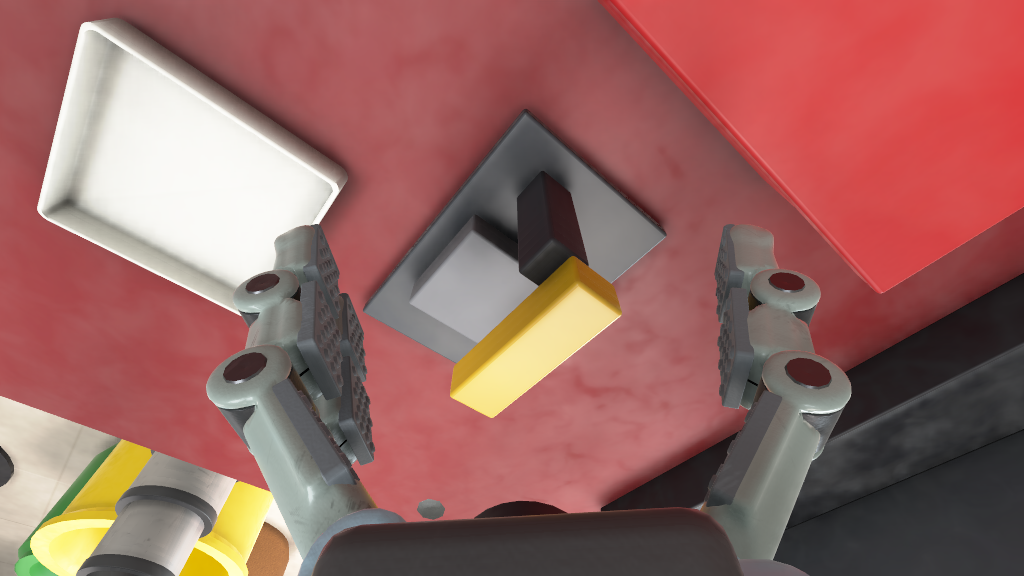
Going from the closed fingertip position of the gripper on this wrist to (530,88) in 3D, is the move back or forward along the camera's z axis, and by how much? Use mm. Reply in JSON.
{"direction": "forward", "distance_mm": 101}

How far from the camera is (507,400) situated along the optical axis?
0.228 meters

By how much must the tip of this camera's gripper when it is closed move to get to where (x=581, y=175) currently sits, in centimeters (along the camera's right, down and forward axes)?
(3.6, -5.9, 12.0)

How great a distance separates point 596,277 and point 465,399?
89mm

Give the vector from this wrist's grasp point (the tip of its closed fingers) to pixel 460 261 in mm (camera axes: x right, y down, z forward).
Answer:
(-36, -9, 129)

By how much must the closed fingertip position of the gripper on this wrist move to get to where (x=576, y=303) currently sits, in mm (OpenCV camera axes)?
(22, 13, 46)

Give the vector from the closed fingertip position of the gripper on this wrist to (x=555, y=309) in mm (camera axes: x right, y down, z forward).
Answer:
(14, 16, 48)

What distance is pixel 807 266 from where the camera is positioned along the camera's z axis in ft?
1.035

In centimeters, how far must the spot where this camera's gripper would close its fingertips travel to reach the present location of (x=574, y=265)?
5.5

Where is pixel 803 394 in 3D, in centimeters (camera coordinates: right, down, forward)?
(5.4, 2.0, 8.5)

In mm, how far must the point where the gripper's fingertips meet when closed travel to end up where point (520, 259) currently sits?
69

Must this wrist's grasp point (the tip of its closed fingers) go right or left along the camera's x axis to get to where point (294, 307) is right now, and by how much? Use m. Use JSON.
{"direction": "left", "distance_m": 0.053}

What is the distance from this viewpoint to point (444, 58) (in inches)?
9.37

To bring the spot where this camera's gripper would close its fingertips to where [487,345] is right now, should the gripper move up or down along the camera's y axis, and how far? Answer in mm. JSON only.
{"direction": "down", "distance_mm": 35}

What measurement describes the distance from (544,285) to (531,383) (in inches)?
1.95

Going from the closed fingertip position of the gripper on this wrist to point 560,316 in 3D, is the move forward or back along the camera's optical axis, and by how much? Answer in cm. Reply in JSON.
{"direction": "forward", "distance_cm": 5.0}

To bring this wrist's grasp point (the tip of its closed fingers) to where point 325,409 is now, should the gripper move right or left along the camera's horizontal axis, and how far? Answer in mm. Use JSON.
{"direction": "left", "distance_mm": 50}

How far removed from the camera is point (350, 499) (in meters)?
0.069

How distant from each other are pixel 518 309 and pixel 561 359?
0.031 meters

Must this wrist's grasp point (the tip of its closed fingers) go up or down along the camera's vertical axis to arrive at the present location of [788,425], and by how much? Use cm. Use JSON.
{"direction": "down", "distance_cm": 3.1}
